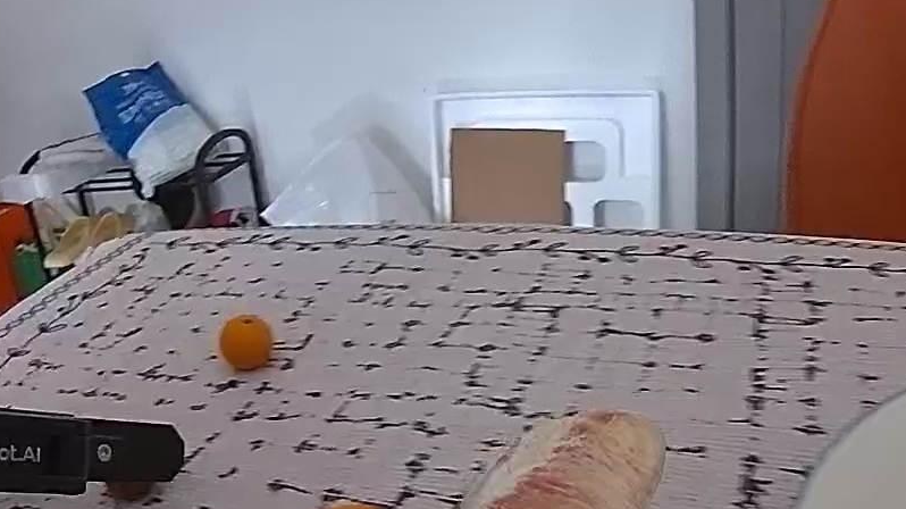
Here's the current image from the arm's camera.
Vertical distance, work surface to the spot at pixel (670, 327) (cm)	0.0
